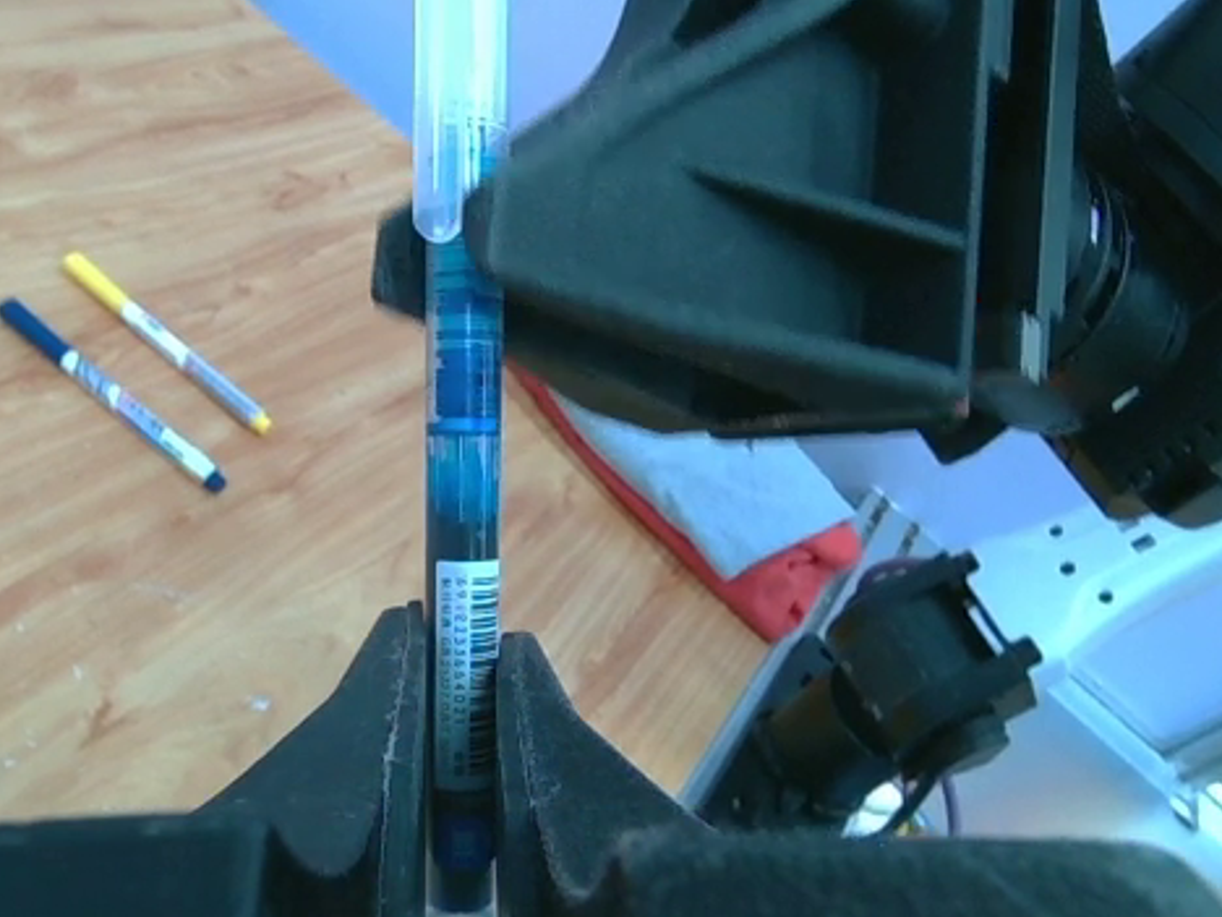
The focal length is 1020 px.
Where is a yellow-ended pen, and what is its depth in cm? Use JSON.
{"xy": [79, 265], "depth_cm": 53.4}
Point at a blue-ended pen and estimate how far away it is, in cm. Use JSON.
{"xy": [16, 314], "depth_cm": 49.4}
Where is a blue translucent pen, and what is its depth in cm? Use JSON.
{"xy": [450, 108], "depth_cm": 12.2}
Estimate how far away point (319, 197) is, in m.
0.694
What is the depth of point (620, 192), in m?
0.124
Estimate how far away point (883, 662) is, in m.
0.457
